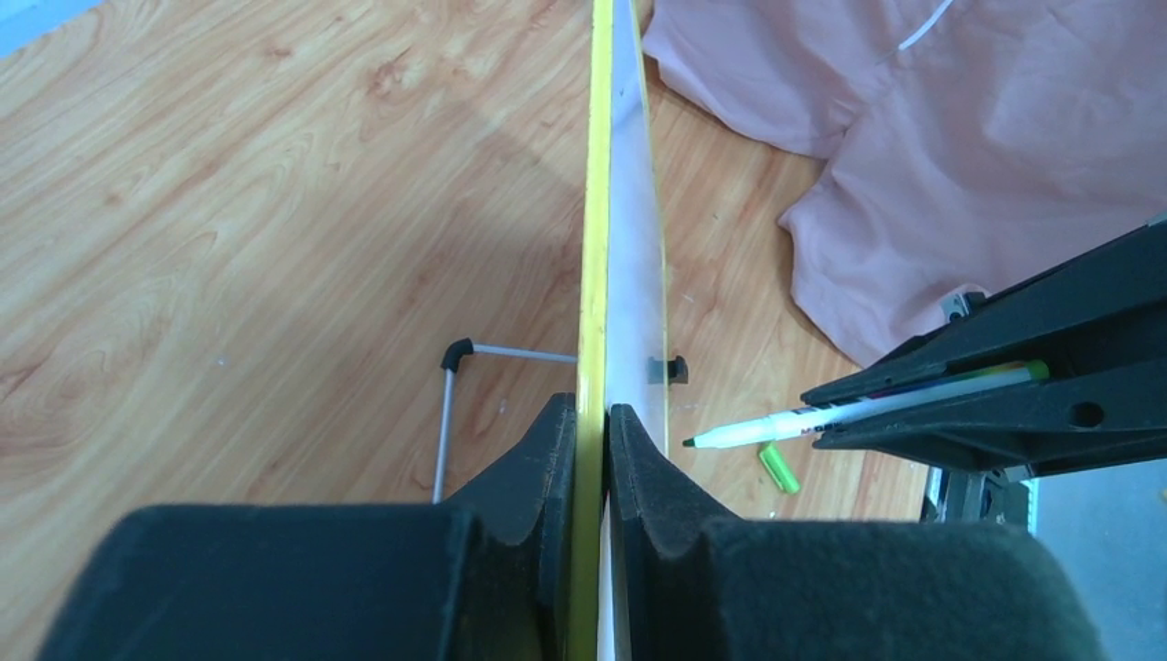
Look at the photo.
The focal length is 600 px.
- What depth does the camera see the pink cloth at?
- 0.48m.
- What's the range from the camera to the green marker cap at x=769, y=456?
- 0.45m.
